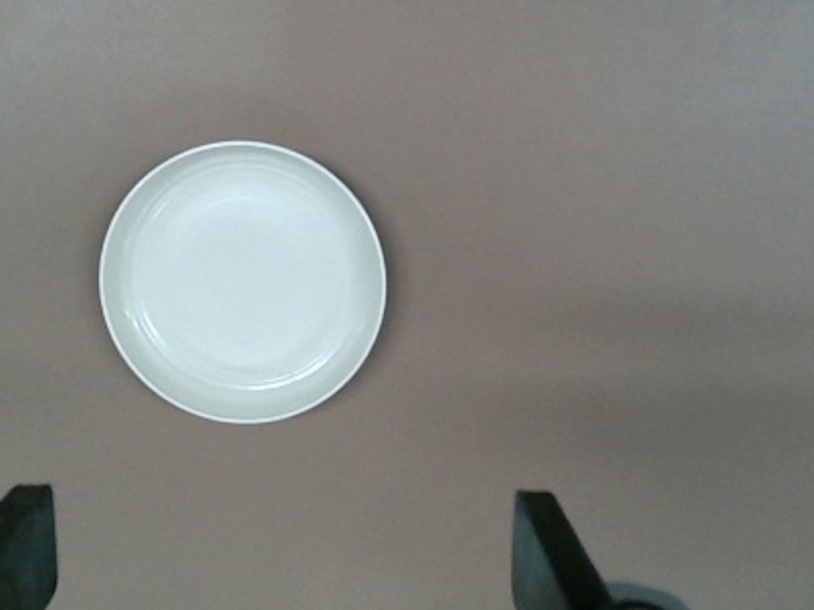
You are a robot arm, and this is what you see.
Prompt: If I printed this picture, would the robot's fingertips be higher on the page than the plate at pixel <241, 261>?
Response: No.

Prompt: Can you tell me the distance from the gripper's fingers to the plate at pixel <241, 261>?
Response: Approximately 40.0 cm.

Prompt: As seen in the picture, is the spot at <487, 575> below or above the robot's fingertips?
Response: Below.

